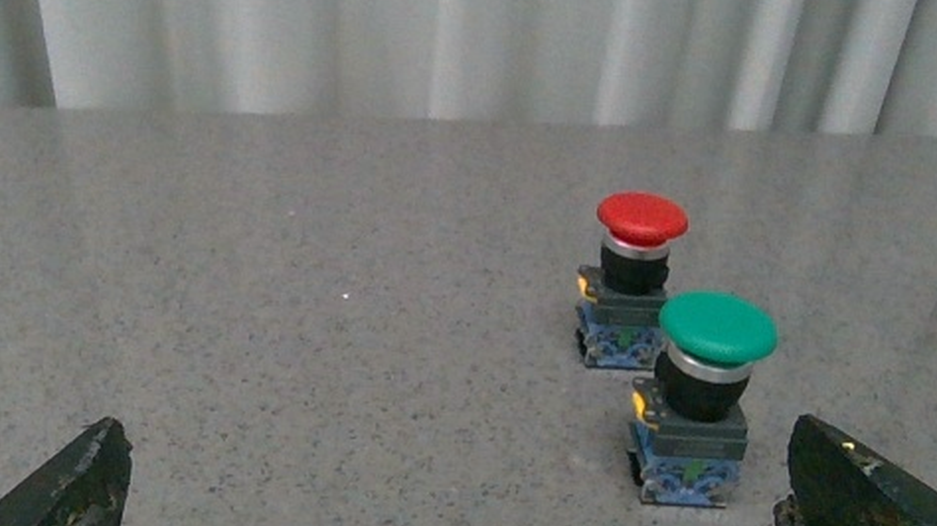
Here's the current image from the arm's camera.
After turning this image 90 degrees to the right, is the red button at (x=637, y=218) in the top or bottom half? bottom
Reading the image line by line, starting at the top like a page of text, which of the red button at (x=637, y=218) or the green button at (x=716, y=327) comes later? the green button
